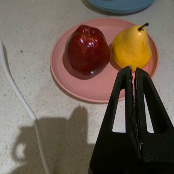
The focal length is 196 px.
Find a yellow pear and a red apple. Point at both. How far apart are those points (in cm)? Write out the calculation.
Yellow pear: pixel (131, 47), depth ≈ 31.3 cm
Red apple: pixel (87, 51), depth ≈ 29.9 cm
Offset across the image ≈ 7.0 cm
Depth offset = 31.3 − 29.9 = 1.4 cm
Total distance = √(offset across the image² + depth offset²) = √(7.0² + 1.4²) = 7.1 cm
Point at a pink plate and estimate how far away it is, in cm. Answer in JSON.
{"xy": [96, 87], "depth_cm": 34.8}
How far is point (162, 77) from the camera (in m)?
0.363
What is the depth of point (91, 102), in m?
0.339
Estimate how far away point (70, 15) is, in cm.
45.9
